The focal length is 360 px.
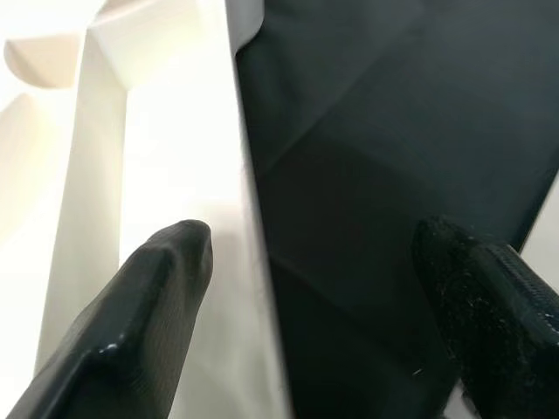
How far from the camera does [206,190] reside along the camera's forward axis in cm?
13.4

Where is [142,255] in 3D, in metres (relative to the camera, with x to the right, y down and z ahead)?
(-0.028, 0.009, 0.071)

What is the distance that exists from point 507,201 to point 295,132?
0.285ft

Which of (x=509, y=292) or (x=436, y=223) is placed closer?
(x=509, y=292)

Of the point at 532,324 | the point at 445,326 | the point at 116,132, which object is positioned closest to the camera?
the point at 532,324

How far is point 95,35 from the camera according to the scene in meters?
0.15

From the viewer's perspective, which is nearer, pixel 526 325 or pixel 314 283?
pixel 526 325

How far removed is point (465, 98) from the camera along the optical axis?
6.21 inches

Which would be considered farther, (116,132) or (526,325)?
(116,132)

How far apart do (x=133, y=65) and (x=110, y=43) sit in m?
0.01

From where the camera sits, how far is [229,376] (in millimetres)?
86

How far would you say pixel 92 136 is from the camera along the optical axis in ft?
0.47

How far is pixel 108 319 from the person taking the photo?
0.06 m

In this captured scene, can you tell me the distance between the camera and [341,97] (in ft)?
0.55

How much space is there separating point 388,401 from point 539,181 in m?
0.10

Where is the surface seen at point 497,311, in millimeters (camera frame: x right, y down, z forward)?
(39, 18, 64)

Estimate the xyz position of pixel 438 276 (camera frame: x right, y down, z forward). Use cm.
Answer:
(3.8, 1.6, 8.6)

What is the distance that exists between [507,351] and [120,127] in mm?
163

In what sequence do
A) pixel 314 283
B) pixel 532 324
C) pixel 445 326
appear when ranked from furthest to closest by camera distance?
pixel 314 283
pixel 445 326
pixel 532 324

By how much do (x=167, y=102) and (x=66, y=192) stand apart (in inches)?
2.66

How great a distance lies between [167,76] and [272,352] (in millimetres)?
141

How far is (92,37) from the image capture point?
0.499 ft

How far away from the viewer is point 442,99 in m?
0.16
